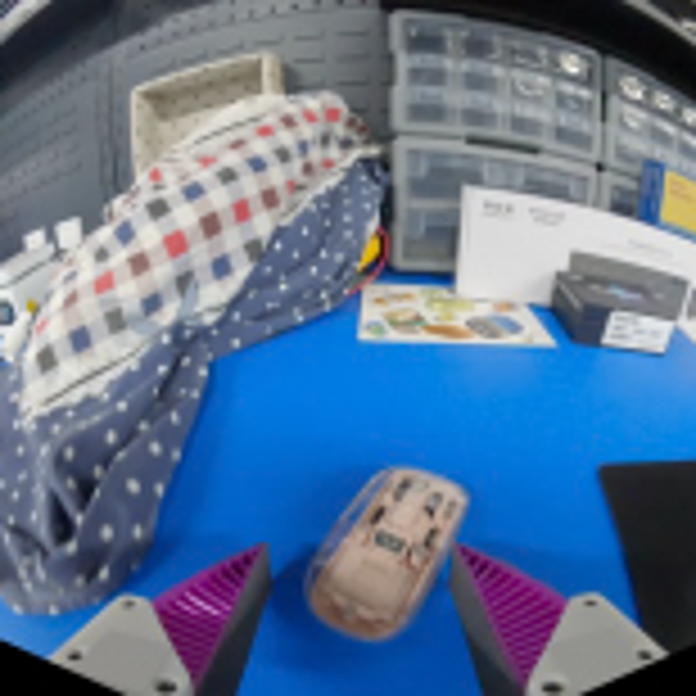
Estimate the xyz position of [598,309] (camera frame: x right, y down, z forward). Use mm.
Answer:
(272, -50, 369)

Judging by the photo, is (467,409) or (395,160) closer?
(467,409)

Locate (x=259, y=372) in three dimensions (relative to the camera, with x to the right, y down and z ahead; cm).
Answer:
(-8.1, 2.1, 35.7)

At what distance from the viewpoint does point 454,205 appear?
489mm

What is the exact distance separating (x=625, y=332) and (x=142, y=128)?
2.583ft

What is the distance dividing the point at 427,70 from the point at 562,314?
35.1 cm

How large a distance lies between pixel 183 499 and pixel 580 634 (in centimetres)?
23.8

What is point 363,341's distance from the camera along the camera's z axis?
1.313 feet

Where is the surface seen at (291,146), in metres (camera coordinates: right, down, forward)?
(-0.061, -0.222, 0.390)

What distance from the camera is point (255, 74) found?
0.535 metres

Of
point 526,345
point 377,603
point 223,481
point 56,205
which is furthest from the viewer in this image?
point 56,205

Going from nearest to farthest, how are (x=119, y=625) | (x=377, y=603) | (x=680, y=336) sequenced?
(x=119, y=625) < (x=377, y=603) < (x=680, y=336)

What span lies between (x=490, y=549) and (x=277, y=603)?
0.122 metres

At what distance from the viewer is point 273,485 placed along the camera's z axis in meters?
0.242

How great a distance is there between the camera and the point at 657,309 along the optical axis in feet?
1.228

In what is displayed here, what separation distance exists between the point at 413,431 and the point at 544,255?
30.7 centimetres

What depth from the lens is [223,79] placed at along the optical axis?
53.6cm

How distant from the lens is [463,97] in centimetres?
41.7

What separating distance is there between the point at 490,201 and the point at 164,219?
346mm

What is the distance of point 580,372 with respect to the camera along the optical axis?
1.134 feet

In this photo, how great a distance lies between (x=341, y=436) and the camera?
0.282 metres

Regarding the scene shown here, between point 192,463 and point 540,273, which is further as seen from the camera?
point 540,273

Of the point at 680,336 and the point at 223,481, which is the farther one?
the point at 680,336
